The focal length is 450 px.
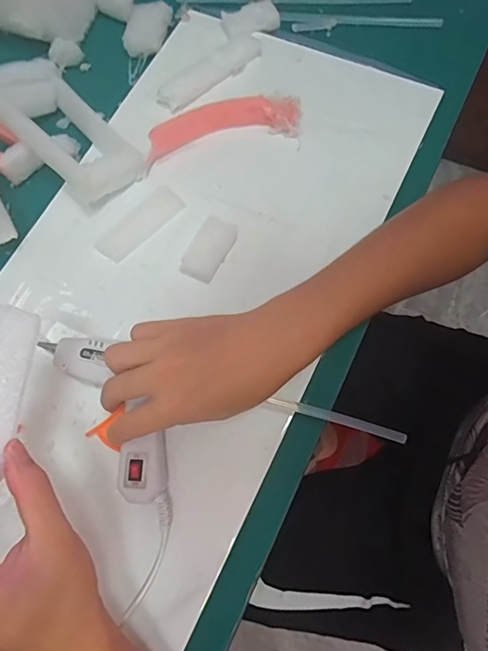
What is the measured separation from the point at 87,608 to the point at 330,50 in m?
0.547

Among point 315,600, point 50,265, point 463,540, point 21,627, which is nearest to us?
point 21,627

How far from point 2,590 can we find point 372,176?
424mm

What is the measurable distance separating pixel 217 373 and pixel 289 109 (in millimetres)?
283

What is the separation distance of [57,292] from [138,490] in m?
0.197

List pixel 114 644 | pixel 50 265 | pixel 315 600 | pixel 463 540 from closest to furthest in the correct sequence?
1. pixel 114 644
2. pixel 463 540
3. pixel 50 265
4. pixel 315 600

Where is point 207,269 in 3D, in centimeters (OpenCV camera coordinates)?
(-3.2, -4.9, 39.9)

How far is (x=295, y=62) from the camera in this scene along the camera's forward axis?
484 mm

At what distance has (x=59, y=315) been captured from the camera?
0.411 metres

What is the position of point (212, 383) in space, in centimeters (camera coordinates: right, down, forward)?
(-2.1, 3.8, 29.9)

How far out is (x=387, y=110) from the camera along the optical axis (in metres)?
0.462

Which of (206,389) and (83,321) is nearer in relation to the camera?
(206,389)

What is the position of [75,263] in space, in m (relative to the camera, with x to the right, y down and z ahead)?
(-0.158, -0.058, 0.426)

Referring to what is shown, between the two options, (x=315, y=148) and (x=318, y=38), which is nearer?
(x=315, y=148)

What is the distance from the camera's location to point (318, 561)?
1.583 ft

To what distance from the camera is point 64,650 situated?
0.805 feet

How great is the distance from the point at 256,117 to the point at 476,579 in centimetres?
43.9

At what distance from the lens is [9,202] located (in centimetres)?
46.4

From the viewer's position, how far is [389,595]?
0.464m

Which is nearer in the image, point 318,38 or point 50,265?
point 50,265

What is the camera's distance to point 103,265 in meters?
0.424

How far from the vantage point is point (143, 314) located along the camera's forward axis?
0.407 meters

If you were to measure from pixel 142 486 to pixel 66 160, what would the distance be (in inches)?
11.27
